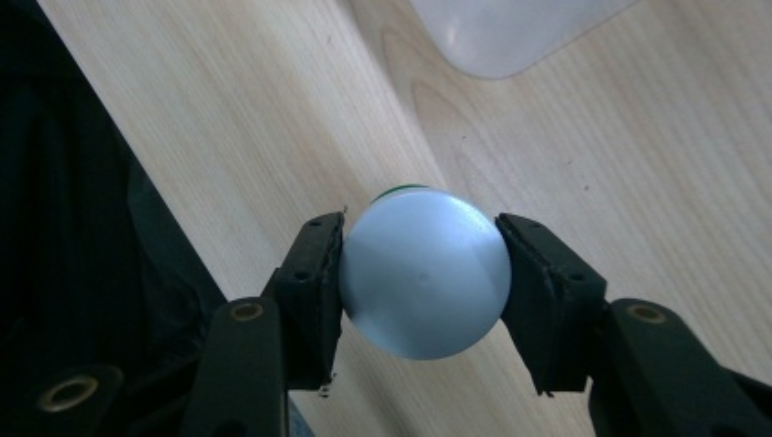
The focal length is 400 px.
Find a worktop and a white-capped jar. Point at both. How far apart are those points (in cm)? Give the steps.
Worktop: at (638, 137), depth: about 18.1 cm
White-capped jar: at (423, 274), depth: about 8.6 cm
Offset across the image: about 11.9 cm
Depth offset = 18.1 - 8.6 = 9.5 cm
Distance = sqrt(offset across the image^2 + depth offset^2) = sqrt(11.9^2 + 9.5^2) = 15.2 cm
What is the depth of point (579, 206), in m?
0.18
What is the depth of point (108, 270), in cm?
26.6
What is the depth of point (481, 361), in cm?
19.1
